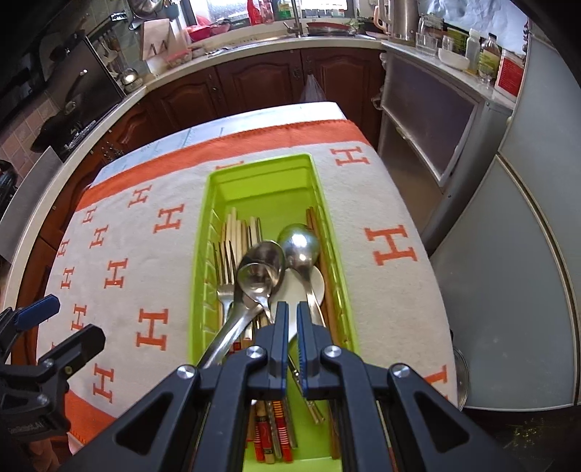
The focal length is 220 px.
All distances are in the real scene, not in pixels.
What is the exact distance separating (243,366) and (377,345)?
0.438ft

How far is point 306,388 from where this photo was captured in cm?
6.8

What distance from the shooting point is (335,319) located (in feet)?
0.569

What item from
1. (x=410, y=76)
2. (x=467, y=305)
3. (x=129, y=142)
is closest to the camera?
(x=467, y=305)

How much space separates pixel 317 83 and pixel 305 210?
87.1 centimetres

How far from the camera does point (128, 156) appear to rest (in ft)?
1.415

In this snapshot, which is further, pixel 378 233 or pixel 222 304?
pixel 378 233

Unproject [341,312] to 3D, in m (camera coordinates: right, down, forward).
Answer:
(0.038, 0.046, 0.159)

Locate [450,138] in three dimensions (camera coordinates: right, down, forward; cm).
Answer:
(43.9, -30.8, 43.6)

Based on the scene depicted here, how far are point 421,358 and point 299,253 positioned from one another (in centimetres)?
14.4

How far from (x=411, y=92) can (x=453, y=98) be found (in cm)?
24.7

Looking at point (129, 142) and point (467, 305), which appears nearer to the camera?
point (467, 305)

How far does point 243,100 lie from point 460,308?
3.830ft

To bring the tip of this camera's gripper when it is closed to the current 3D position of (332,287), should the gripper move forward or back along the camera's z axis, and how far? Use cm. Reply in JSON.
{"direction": "forward", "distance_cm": 5.1}

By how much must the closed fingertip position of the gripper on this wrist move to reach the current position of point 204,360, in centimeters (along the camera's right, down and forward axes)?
(-6.3, 4.2, 0.7)

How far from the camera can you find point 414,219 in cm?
78.5

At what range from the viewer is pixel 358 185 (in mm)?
257

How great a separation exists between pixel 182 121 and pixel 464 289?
1.333m

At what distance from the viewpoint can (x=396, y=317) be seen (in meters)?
0.174

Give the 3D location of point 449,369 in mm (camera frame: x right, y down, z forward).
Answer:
(141, 105, 139)

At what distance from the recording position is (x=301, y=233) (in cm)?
20.7

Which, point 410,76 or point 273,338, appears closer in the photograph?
point 273,338

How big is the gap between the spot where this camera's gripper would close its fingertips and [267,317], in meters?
0.052

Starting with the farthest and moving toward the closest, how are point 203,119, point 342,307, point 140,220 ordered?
1. point 203,119
2. point 140,220
3. point 342,307

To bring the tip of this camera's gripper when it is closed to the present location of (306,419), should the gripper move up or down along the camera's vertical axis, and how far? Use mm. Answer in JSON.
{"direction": "down", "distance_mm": 97}

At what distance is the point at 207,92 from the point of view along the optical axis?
76.1cm

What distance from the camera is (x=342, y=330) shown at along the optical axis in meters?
0.153
